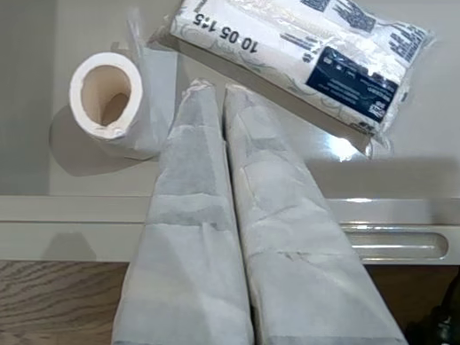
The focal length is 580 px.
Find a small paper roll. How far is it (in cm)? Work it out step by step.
Position in the image: (106, 88)
Endpoints: (76, 120), (144, 99)
Apparent size = sqrt((144 - 76)**2 + (120 - 99)**2) = 71 px
Actual size ~ 4.9 cm
Depth = focal length * actual size / apparent size = 580 * 4.9 / 71 = 40.0 cm
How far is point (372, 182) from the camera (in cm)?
49.1
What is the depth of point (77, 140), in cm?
49.9
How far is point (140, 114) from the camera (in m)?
0.408
